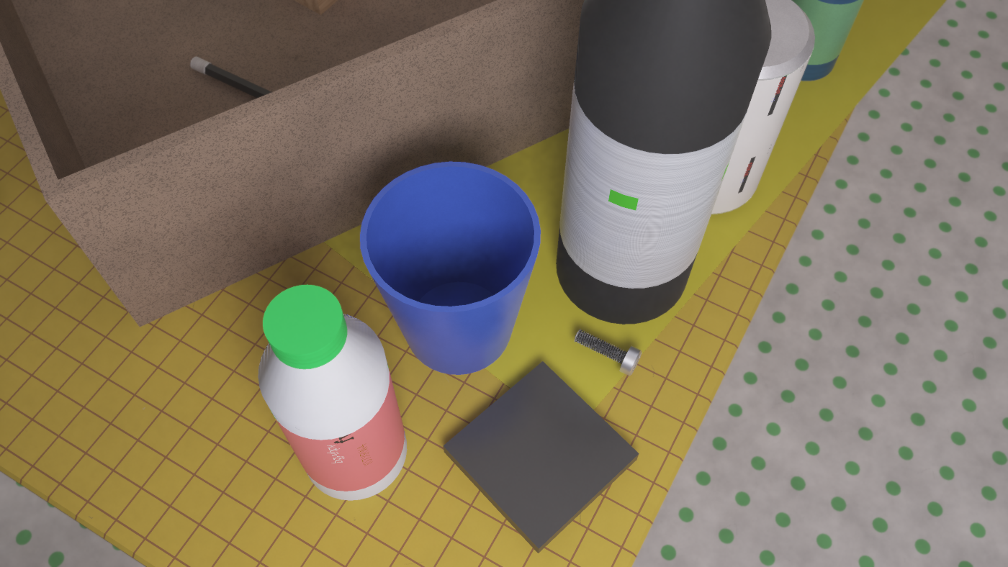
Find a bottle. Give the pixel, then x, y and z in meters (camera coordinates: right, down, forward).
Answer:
(331, 393), at (-0.068, 0.044, 0.357)

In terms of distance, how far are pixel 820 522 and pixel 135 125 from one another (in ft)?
3.20

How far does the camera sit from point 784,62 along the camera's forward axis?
1.429 ft

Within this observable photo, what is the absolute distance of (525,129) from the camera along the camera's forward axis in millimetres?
548

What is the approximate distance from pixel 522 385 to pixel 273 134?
178 mm

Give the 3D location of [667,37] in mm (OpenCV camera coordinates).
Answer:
(60, -90, 328)

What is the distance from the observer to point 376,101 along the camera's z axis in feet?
1.50

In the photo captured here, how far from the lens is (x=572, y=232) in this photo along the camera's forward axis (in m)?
0.46

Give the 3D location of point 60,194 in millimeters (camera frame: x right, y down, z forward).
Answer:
(-196, -39, 398)

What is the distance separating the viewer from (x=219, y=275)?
501 mm

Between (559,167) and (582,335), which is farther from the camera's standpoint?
(559,167)

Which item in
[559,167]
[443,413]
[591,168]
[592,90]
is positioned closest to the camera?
[592,90]

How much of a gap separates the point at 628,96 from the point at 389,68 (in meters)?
0.15

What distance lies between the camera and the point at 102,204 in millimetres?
415

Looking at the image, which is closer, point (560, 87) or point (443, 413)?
point (443, 413)

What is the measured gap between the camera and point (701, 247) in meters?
0.53

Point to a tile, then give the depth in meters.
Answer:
[540,455], 0.452 meters

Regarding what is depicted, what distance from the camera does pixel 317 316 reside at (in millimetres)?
342

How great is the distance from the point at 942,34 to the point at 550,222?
1388 mm
